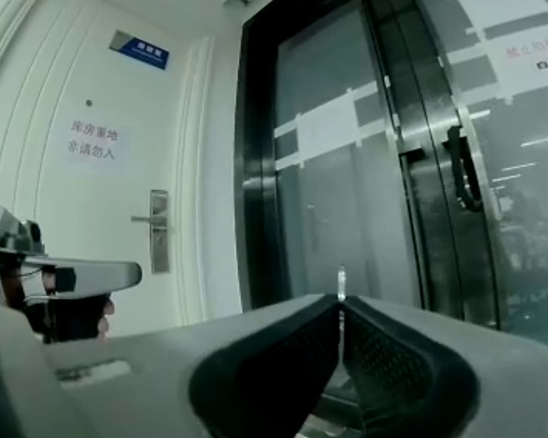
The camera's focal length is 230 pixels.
the camera and the spot at <249, 289> less than 60 inches apart?
A. No
B. Yes
B
Is the lock plate at <156, 230> nearer to the point the photo was taken from than the vertical pull handle at <462, 168>?
A. Yes
B. No
B
How far are the lock plate at <156, 230> and the vertical pull handle at <462, 168> from each other?
A. 43.1 inches
B. 93.2 inches
A
